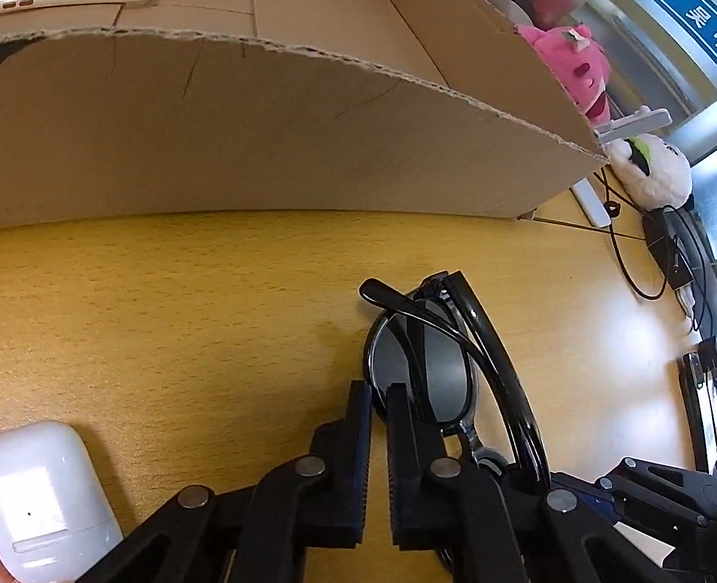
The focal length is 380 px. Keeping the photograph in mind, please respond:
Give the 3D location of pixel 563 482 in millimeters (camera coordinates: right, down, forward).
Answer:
(84, 80, 125)

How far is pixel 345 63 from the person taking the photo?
74 millimetres

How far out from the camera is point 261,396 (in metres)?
0.12

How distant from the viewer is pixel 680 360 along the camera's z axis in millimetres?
357

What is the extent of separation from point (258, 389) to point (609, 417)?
240 millimetres

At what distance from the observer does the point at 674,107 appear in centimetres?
48.7

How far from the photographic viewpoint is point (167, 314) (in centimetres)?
11.2

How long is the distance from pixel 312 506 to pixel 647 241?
23.78 inches

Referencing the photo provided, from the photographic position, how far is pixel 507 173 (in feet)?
0.52

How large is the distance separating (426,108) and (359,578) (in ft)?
0.50

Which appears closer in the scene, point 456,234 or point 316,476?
point 316,476

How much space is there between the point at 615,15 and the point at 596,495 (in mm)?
963

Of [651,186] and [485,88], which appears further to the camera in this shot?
[651,186]

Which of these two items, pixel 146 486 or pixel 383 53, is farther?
pixel 383 53

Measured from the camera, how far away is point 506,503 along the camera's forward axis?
6.9cm

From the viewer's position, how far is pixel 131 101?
0.06 m

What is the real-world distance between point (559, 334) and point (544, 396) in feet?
0.17

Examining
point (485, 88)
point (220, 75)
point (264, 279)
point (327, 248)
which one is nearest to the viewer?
point (220, 75)

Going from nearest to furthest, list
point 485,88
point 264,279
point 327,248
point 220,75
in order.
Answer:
point 220,75 → point 264,279 → point 327,248 → point 485,88

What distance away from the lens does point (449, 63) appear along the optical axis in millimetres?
273

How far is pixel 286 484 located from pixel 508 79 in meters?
0.28

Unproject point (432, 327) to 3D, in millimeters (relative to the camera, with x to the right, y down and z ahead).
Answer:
(27, 13, 135)

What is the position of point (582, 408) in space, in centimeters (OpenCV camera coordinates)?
(14.2, 7.5, 20.1)
